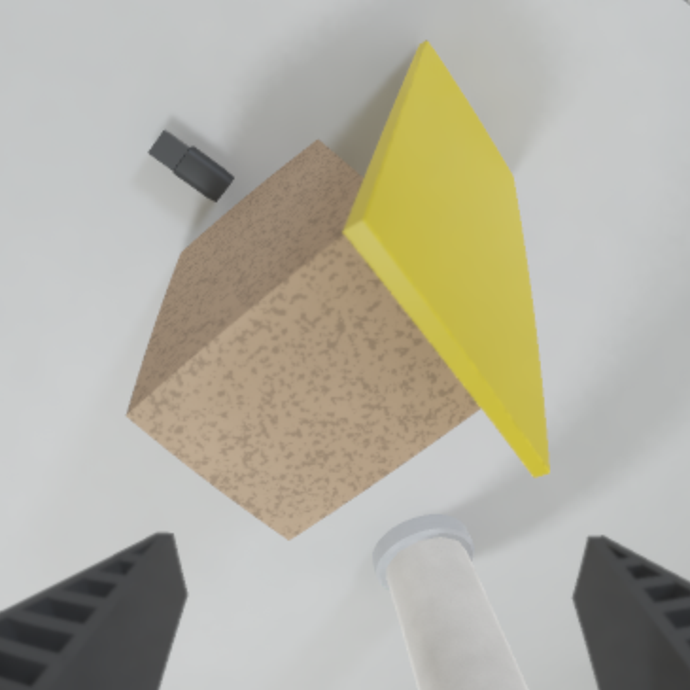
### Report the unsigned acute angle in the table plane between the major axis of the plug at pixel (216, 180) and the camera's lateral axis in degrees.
40

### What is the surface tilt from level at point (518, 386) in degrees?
65

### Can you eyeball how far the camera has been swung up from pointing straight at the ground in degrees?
29

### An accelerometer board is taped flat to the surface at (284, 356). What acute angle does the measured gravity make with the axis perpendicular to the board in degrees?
0

